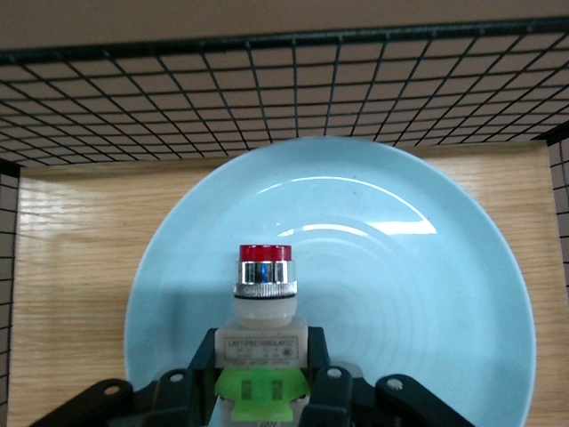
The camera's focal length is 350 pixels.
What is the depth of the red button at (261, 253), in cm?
14.4
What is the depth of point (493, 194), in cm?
19.5
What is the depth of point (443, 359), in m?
0.177
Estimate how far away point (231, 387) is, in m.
0.135
